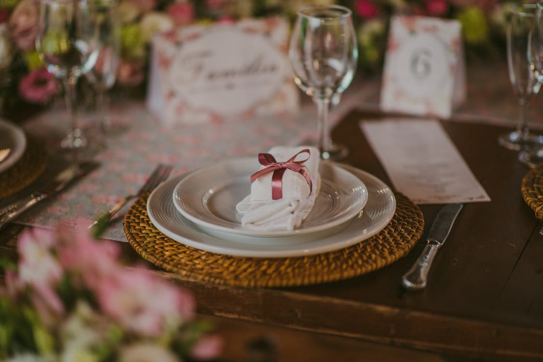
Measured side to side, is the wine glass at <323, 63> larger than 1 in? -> yes
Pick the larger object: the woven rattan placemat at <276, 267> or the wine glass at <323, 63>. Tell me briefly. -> The woven rattan placemat.
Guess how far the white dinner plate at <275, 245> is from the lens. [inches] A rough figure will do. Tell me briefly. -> About 36 in from the camera.
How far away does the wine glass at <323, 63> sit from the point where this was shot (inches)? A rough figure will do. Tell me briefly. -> 46 in or so.
